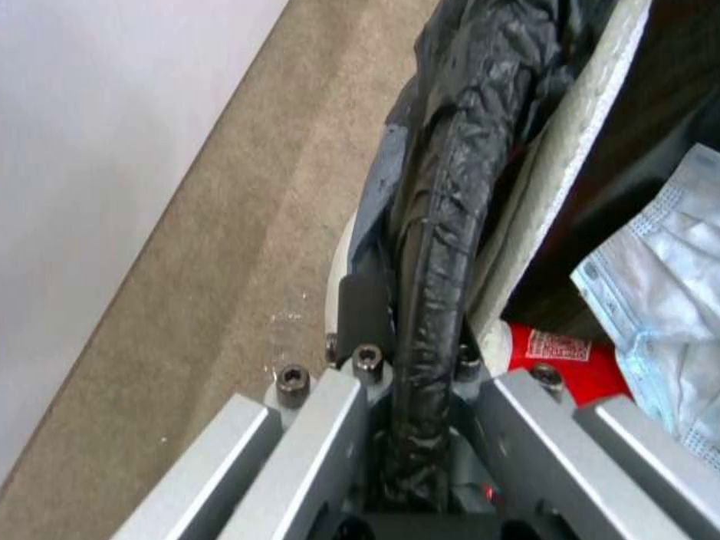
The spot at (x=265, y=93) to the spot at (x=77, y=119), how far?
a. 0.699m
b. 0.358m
b. 0.358m

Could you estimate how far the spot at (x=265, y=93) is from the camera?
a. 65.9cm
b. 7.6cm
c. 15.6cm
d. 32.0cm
a. 65.9cm

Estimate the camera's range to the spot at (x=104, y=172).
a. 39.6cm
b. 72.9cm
a. 39.6cm

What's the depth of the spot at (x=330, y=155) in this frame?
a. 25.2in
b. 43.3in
a. 25.2in

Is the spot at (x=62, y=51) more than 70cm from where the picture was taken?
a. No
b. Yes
a. No

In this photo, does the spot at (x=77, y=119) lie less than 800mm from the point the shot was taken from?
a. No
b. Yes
b. Yes

